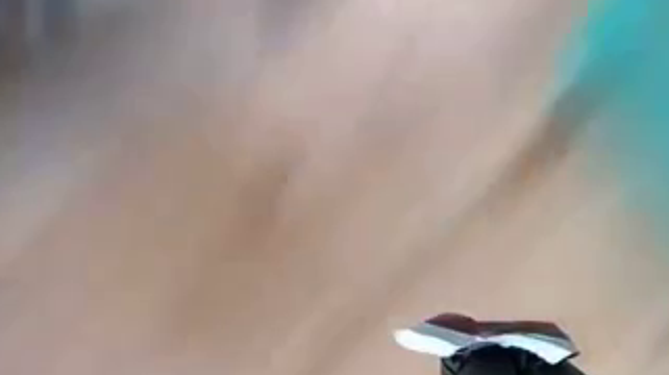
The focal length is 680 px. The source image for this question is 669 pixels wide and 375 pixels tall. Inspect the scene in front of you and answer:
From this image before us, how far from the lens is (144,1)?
0.23 meters

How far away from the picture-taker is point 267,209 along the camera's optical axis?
9.28 inches

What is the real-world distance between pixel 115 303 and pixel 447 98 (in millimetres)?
130

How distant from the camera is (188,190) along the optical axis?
233 millimetres

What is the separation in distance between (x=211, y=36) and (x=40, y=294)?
0.10 meters

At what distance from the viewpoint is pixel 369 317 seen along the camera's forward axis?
0.787 feet

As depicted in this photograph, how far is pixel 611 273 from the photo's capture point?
0.816 ft

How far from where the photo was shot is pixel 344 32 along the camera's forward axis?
0.24 m

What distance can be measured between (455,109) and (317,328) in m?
0.09

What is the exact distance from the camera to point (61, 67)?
0.23 meters

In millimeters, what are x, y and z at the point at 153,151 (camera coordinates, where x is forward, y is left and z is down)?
(232, 56, -11)

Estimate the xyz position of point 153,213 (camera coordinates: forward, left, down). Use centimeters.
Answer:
(23.2, 5.7, 0.9)

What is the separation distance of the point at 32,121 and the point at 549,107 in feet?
0.56

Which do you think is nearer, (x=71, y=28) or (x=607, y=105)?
(x=71, y=28)

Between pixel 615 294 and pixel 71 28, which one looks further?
pixel 615 294

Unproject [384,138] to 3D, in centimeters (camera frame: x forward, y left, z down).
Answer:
(23.9, -1.8, -1.7)

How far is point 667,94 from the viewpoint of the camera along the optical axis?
0.25 m

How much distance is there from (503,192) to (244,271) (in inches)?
3.76

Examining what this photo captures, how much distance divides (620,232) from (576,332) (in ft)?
0.14

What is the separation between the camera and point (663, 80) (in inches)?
9.74
